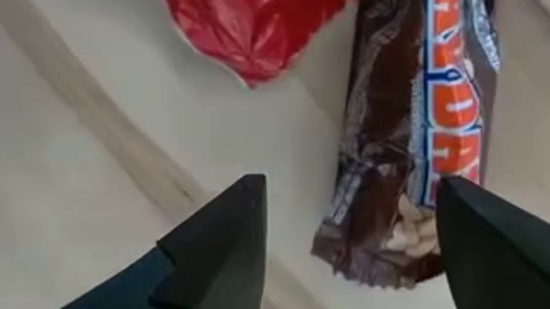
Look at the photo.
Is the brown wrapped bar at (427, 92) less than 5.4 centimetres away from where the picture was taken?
no
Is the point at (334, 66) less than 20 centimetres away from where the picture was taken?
yes
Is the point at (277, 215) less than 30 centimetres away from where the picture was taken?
yes
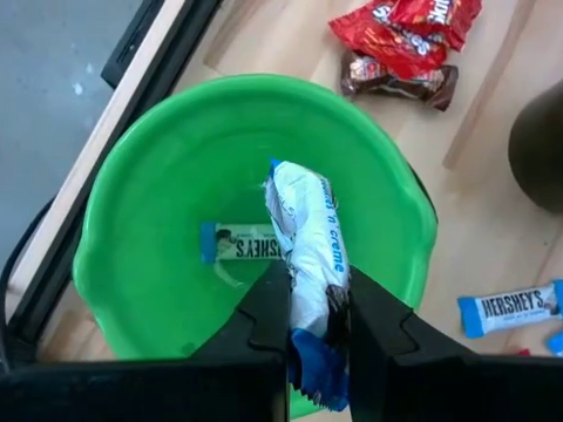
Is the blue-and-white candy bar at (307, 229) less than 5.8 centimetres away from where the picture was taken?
no
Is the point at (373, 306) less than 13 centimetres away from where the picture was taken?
yes
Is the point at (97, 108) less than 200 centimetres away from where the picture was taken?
yes
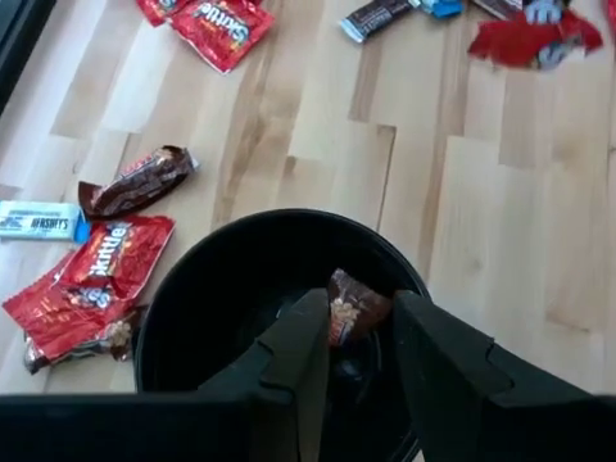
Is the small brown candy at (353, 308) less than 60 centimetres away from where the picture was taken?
yes
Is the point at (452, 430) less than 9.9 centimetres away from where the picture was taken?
yes
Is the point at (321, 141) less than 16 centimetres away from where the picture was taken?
no
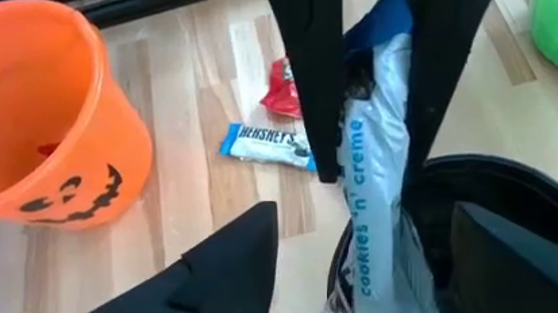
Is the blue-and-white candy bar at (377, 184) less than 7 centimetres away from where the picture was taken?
no
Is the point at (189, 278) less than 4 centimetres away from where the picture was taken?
no
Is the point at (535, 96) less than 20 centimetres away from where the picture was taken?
no
